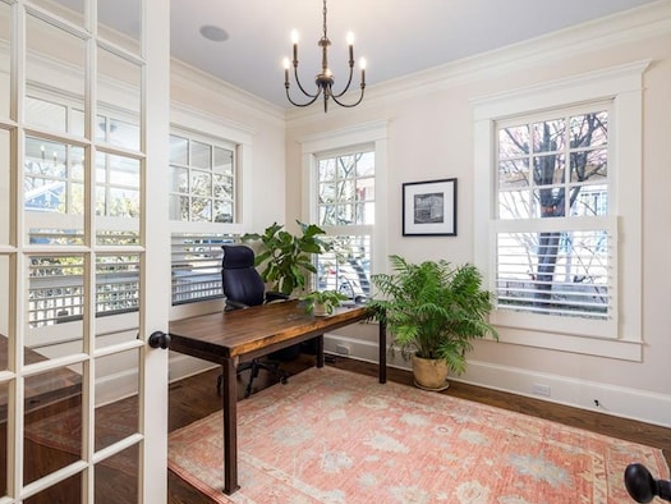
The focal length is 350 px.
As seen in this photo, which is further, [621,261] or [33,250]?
[621,261]

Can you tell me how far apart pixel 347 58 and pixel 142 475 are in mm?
3116

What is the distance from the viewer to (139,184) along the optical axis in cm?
123

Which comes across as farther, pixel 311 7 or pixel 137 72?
pixel 311 7

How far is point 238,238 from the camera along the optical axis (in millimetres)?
3789

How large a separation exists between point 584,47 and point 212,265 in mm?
3669

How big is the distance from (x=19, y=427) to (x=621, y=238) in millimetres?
3331

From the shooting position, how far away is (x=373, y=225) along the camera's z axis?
3.68 metres

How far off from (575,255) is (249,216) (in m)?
3.06

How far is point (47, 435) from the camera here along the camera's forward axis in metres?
1.01

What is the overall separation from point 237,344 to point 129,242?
88 cm

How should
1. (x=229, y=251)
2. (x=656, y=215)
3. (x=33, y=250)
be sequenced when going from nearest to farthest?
(x=33, y=250) < (x=656, y=215) < (x=229, y=251)

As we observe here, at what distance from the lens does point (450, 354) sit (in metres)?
2.74

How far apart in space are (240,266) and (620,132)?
10.8 feet

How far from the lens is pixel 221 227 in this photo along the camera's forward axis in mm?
3596

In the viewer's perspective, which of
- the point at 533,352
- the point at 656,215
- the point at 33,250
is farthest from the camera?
the point at 533,352

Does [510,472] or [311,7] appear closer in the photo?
[510,472]

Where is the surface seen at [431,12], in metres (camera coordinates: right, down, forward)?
(0.67, -1.67, 2.40)

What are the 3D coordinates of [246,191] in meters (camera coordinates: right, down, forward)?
(-0.96, -0.66, 3.81)

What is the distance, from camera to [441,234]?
10.6 feet

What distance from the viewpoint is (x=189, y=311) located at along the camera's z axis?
3.35m

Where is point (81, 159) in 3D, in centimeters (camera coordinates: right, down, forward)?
(-77, -28, 108)

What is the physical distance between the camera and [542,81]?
9.03 feet
